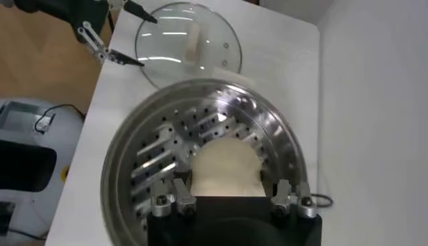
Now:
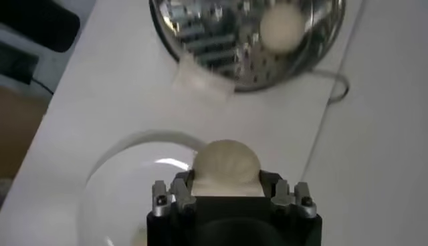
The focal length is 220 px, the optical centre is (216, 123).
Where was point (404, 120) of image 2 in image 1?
[396, 188]
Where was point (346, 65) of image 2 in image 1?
[322, 153]
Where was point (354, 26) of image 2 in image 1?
[316, 113]
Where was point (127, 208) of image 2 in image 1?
out of view
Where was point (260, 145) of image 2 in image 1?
out of view
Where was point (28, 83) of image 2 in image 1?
[5, 235]
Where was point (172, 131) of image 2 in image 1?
out of view
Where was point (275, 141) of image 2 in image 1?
out of view
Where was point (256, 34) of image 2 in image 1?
hidden
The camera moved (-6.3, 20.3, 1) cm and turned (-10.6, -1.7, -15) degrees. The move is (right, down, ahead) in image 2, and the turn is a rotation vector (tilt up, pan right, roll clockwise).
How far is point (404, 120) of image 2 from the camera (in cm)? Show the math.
Match in image 1: (396, 188)
Lens distortion: small
Corrected for the turn = (396, 188) rotated by (10.6, 1.7, 15) degrees = (380, 190)
Disparity in y = 190 - 120 = 70 px
Pixels from centre = 190 - 123 = 67 px
Depth = (focal length · move down - pixels from centre · move ahead) / disparity = (220 · 20.3 - 67 · 1) / 70 = (4466 - 67) / 70 = 4399 / 70 = 62.8 cm
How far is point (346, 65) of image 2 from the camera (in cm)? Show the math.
Match in image 1: (322, 153)
Lens distortion: small
Corrected for the turn = (322, 153) rotated by (10.6, 1.7, 15) degrees = (322, 140)
Disparity in y = 140 - 65 = 75 px
Pixels from centre = 140 - 123 = 17 px
Depth = (focal length · move down - pixels from centre · move ahead) / disparity = (220 · 20.3 - 17 · 1) / 75 = (4466 - 17) / 75 = 4449 / 75 = 59.3 cm
